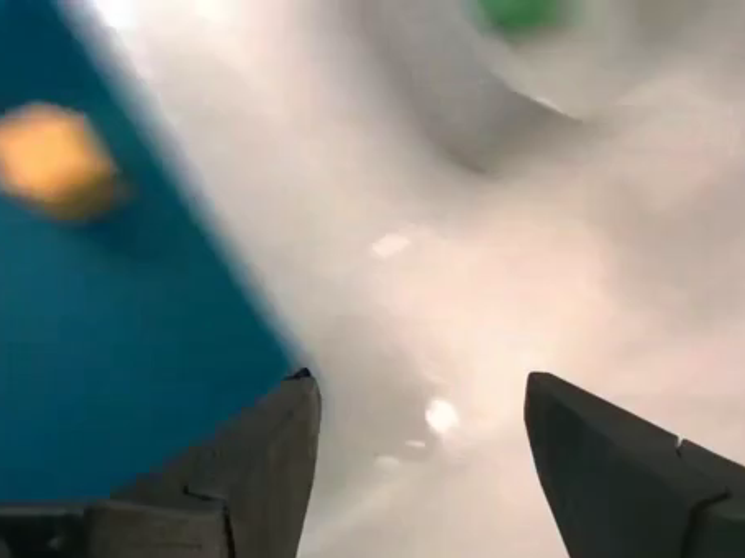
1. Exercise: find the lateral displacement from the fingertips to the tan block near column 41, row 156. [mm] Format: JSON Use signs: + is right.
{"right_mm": -148}
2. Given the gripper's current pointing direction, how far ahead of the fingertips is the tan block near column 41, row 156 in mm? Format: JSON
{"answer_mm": 125}
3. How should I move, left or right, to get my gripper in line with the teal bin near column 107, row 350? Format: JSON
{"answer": "left"}
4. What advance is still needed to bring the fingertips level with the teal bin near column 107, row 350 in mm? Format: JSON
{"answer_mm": 126}
